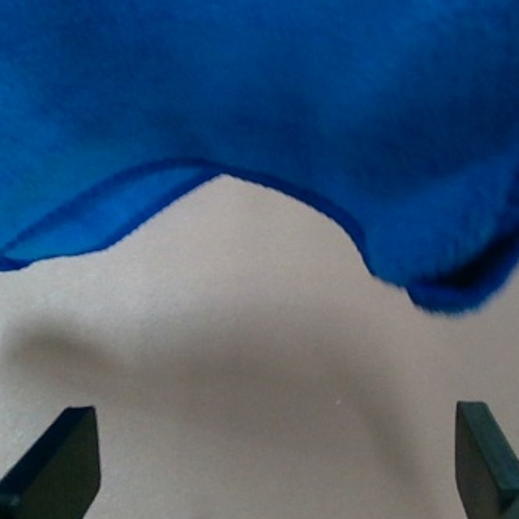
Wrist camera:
Gripper-frame vertical error to the towel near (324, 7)?
10.1cm up
Left or right of the claw is the towel?
right
Depth to the towel, please.
11.7cm
